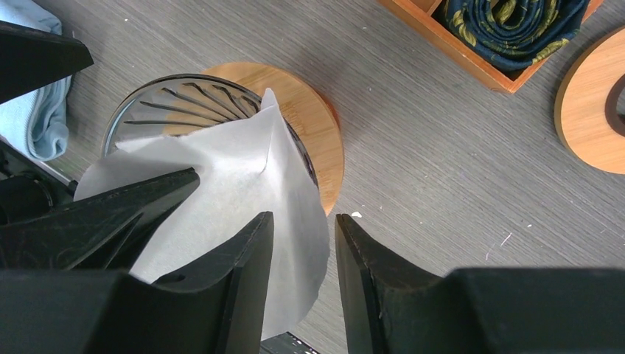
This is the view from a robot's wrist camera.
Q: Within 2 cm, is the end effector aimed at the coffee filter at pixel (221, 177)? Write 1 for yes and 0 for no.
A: 0
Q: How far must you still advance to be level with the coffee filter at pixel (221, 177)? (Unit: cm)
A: 1.5 cm.
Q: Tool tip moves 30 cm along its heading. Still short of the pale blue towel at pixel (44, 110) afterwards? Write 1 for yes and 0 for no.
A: 0
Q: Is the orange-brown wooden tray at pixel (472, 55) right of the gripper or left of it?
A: Right.
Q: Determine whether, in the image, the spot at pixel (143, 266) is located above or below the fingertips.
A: Below.
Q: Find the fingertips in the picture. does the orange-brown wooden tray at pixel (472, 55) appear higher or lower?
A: Higher.
